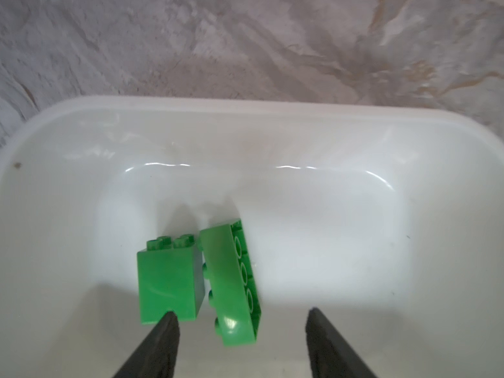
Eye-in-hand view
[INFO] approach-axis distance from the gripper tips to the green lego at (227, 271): 3cm
